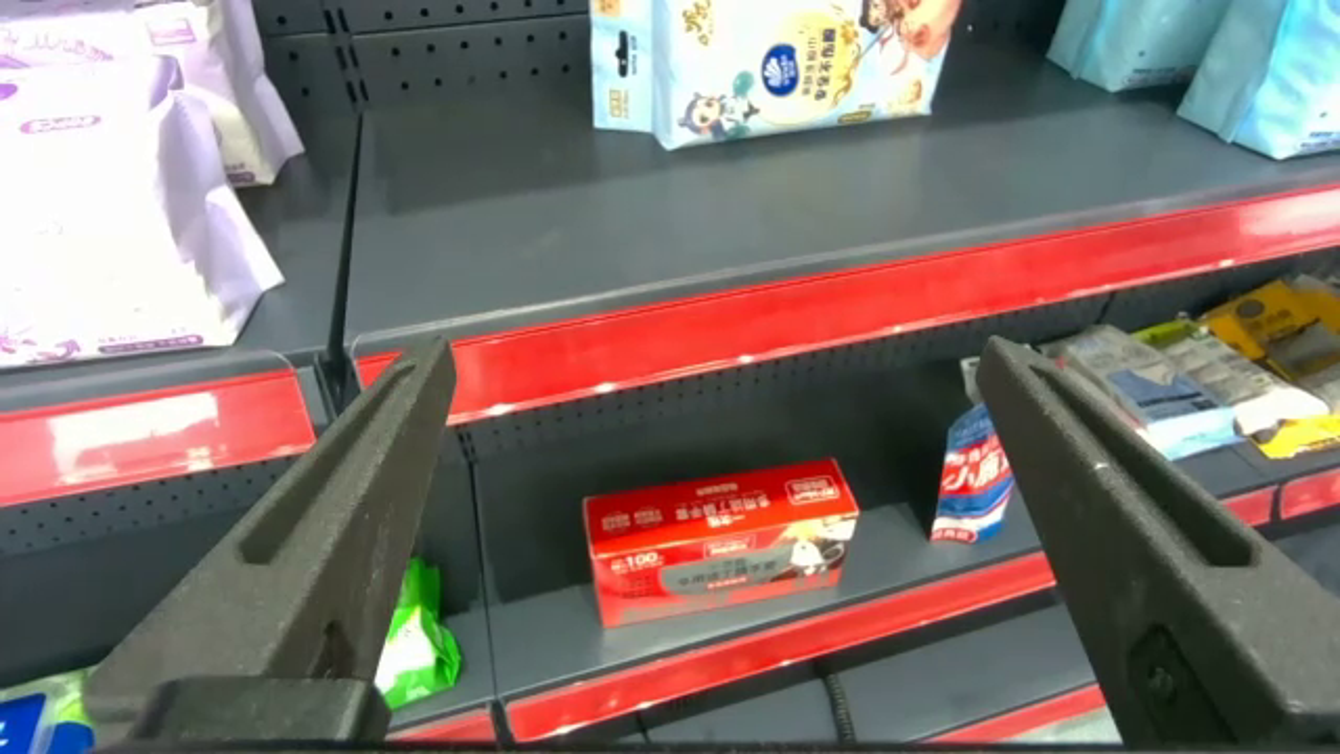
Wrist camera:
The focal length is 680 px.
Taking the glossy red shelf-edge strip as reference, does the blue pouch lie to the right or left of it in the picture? right
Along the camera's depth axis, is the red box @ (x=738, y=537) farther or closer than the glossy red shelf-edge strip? farther
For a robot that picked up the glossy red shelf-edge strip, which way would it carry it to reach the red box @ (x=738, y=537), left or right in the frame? right
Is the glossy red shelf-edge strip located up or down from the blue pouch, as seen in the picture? down
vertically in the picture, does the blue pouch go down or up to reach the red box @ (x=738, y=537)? down
